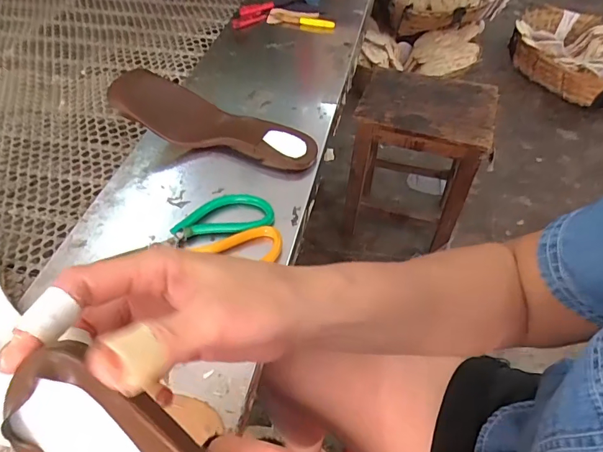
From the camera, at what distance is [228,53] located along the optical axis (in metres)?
0.66

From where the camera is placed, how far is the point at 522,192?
146.1cm

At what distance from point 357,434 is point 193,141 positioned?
1.287 feet

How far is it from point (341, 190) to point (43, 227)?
1129 millimetres

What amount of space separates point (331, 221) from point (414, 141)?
0.44 metres

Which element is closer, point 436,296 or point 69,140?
point 436,296

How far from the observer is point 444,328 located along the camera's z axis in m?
0.28

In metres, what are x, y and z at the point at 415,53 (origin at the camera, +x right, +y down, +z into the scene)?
(0.469, -0.710, 1.710)

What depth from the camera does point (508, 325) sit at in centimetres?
30.5

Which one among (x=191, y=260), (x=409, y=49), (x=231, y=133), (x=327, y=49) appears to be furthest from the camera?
(x=409, y=49)

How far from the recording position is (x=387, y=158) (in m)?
1.30

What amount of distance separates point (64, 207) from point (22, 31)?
0.47 metres

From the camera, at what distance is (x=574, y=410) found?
212 mm

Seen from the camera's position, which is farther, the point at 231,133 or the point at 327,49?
the point at 327,49

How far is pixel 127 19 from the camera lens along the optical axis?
2.605 ft

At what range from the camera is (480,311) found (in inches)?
11.41

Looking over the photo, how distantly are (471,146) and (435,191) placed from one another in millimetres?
536

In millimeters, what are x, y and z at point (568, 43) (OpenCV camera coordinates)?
(1111, -761, 1732)

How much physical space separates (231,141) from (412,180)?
1.07m

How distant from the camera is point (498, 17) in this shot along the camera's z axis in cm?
166.6

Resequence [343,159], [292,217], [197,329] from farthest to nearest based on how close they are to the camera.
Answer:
[343,159] > [292,217] > [197,329]

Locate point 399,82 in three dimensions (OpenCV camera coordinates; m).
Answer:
(0.246, -0.361, 1.045)

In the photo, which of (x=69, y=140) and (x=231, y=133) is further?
(x=69, y=140)
